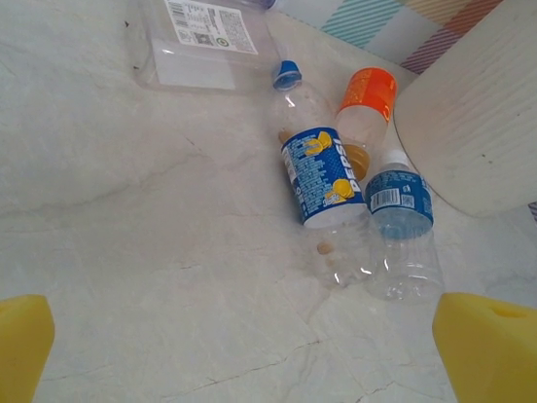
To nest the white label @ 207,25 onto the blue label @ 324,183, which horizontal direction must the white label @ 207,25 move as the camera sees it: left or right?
right
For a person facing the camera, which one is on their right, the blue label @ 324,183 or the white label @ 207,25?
the white label
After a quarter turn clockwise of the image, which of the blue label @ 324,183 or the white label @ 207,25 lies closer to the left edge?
the blue label
